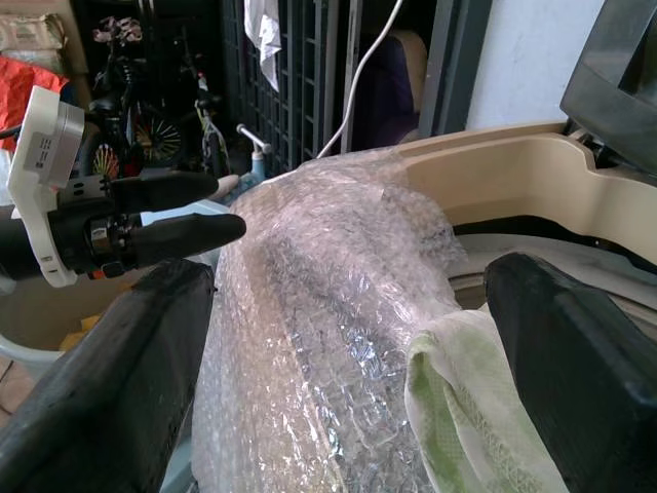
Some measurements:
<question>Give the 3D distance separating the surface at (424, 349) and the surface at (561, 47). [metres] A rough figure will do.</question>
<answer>0.61 metres</answer>
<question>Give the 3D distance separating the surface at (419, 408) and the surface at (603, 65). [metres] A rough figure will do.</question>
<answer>0.38 metres</answer>
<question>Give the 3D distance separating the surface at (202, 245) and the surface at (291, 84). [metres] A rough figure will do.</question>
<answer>1.30 metres</answer>
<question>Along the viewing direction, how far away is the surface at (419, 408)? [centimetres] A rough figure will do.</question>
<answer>14 centimetres</answer>
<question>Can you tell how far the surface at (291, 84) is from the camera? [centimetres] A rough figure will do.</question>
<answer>144 centimetres</answer>
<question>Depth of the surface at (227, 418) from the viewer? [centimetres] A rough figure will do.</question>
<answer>22 centimetres</answer>
